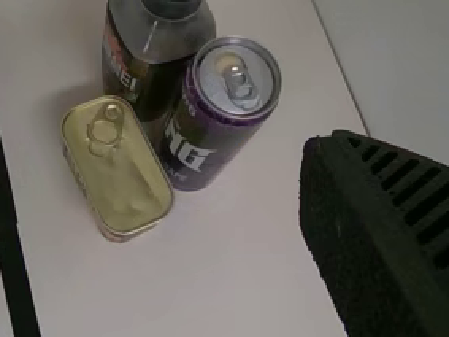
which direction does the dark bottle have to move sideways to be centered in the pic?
right
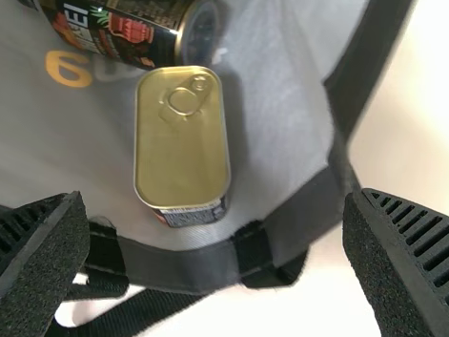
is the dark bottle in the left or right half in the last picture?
left
